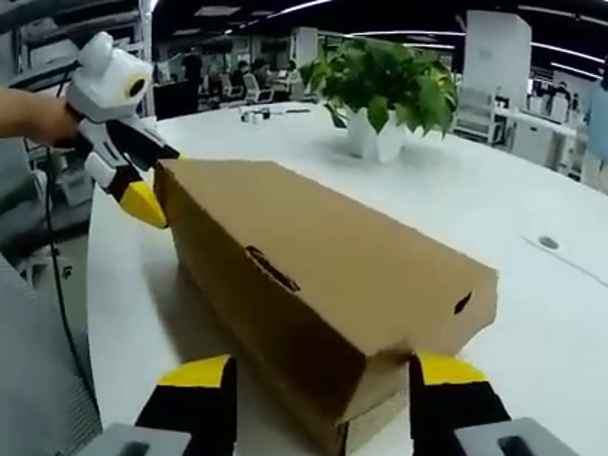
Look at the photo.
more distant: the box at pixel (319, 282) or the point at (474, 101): point at (474, 101)
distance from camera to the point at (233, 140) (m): 0.906
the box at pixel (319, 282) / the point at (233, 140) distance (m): 0.860
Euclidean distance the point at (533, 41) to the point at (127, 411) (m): 7.015
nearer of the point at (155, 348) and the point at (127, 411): point at (127, 411)
